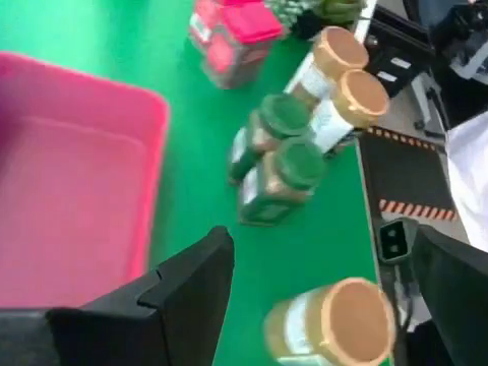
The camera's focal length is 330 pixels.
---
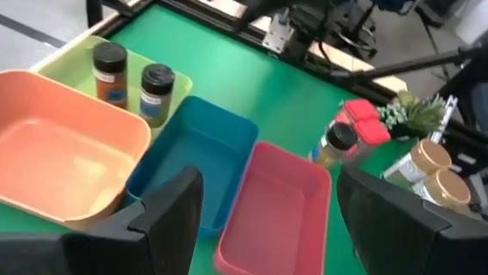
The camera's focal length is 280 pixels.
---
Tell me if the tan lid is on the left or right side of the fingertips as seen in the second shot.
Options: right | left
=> right
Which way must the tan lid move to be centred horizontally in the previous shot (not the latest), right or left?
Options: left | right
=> left
